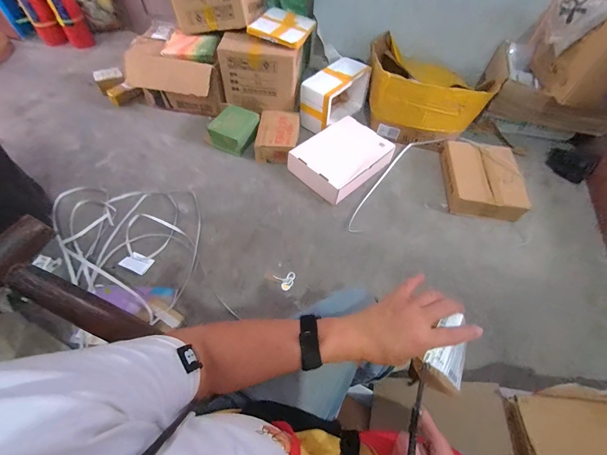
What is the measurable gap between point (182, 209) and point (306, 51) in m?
1.16

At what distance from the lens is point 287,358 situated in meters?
0.36

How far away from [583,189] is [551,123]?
0.32m

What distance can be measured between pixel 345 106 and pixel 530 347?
126.2 cm

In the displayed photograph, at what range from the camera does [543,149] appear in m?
1.40

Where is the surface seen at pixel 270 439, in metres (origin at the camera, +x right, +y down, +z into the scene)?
(-0.027, 0.177, 0.247)

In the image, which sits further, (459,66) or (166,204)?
(459,66)

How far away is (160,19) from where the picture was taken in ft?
5.21

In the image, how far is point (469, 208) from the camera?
3.830 ft

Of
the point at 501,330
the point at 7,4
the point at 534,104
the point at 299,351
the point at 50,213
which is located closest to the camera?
the point at 299,351

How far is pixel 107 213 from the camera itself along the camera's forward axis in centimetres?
111.0

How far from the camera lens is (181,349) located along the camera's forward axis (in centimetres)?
28.1

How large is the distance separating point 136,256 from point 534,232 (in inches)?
56.69

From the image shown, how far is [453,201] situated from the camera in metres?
1.17

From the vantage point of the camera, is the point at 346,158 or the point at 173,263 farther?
the point at 346,158

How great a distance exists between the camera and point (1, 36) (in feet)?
5.39

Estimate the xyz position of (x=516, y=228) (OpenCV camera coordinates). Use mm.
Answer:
(809, 5, 1128)

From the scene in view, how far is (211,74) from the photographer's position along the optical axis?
4.177 feet

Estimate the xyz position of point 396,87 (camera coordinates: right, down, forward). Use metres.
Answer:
(0.392, -0.592, 1.259)

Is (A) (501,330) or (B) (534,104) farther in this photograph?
(B) (534,104)

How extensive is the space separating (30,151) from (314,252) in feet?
4.35

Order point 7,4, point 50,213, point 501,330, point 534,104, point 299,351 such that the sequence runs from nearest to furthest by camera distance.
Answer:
point 299,351, point 501,330, point 50,213, point 534,104, point 7,4

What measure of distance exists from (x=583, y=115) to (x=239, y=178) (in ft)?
4.78
